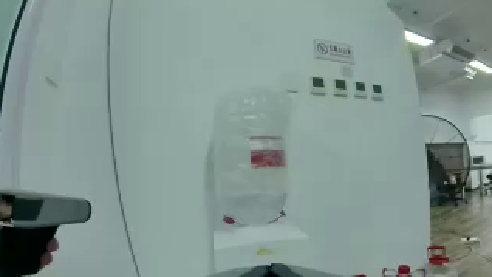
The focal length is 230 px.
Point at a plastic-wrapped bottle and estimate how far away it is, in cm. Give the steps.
Position in the image: (249, 119)
Opposite edges: (247, 225), (252, 90)
Apparent size = sqrt((252 - 247)^2 + (225 - 90)^2) = 135 px
Real size: about 43.7 cm
Distance = focal length * real size / apparent size = 230 * 43.7 / 135 = 74.5 cm
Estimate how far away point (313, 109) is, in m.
1.091
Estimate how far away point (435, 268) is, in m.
1.046
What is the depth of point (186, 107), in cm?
89.1
